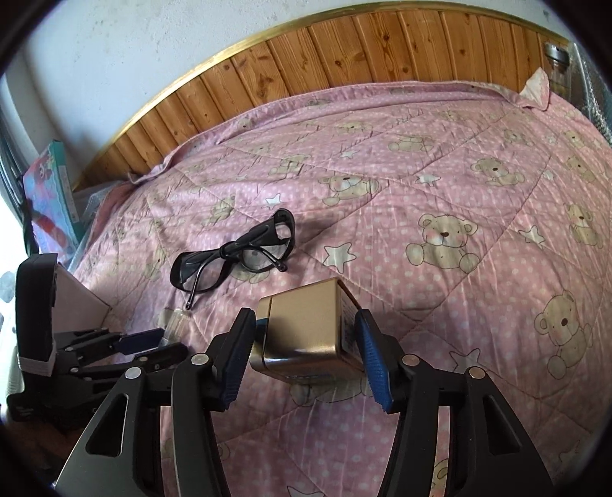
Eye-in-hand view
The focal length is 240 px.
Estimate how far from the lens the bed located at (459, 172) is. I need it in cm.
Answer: 20.4 centimeters.
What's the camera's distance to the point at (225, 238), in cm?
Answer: 26.1 centimeters.
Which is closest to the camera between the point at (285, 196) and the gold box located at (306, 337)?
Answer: The gold box located at (306, 337).
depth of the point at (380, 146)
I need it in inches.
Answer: 11.2 inches.
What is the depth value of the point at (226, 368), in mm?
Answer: 72 millimeters.
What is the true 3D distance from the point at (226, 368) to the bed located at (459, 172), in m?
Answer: 0.268 meters.
